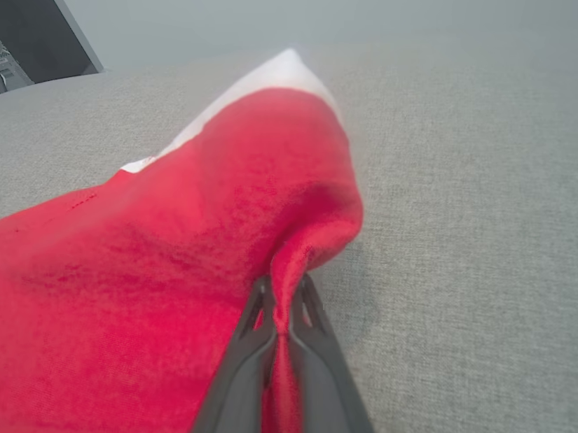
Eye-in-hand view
[INFO] closer: point (487, 233) or point (459, 163): Point (487, 233)
[INFO] point (450, 229)-point (400, 395) closer to camera: Point (400, 395)
[INFO] point (478, 263) distance to camera: 15.9 cm
[INFO] line length point (478, 263) to point (92, 47): 89.0 cm
[INFO] point (108, 21) depth from viewpoint: 72.3 cm
[INFO] depth reading for point (92, 47): 77.2 cm
[INFO] 3D dist point (400, 395) to point (450, 229): 8.7 cm
